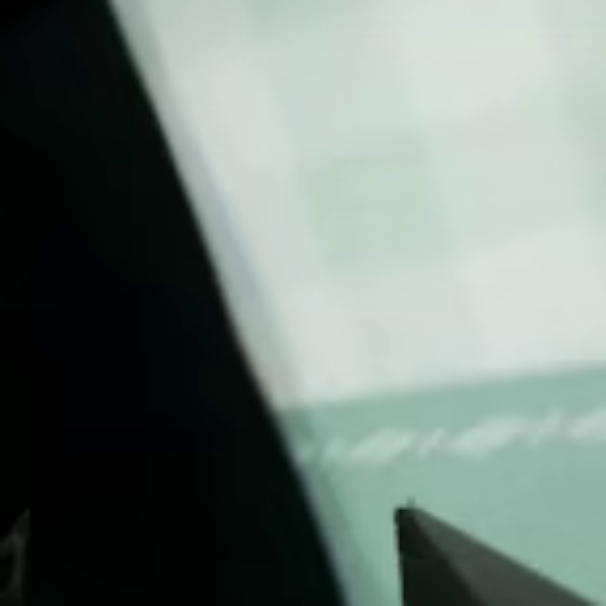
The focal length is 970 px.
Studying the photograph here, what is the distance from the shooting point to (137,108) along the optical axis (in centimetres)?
30.3

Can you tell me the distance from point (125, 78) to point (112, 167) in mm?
28

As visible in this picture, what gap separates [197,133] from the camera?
1.018 feet

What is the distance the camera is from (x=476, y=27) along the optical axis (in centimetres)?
27.4

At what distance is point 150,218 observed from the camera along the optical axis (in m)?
0.307

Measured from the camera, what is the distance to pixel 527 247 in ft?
0.940

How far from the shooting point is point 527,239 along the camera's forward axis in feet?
0.939

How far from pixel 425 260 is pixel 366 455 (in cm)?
7.0

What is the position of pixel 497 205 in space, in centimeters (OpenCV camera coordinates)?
(5.5, -2.8, 28.6)

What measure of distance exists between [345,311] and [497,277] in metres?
0.049

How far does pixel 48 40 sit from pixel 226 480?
0.501 ft

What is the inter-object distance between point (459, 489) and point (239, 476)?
0.072m

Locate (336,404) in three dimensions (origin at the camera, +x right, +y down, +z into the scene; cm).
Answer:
(1.1, 3.4, 32.3)

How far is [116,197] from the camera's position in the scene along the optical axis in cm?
30.5

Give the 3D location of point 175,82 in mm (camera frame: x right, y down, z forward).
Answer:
(-40, -70, 308)

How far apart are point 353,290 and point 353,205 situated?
0.027m

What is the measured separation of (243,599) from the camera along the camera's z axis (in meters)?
0.331

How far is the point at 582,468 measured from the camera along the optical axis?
297 mm
